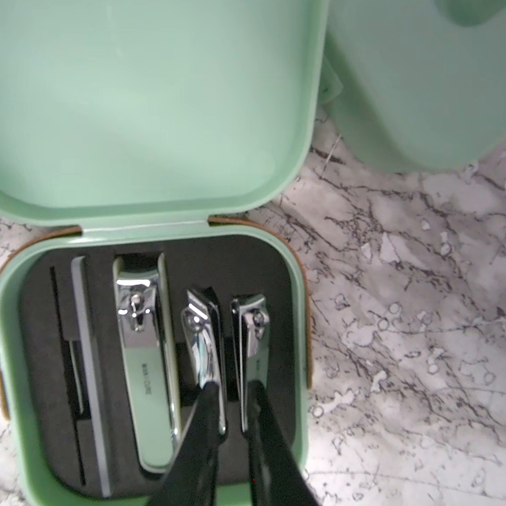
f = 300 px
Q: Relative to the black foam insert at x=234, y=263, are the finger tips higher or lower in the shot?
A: lower
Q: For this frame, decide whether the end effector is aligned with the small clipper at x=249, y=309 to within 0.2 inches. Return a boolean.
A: false
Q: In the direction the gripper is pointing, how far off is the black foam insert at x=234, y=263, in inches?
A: 1.2 inches
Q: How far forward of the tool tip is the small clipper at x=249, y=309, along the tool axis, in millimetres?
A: 25 millimetres
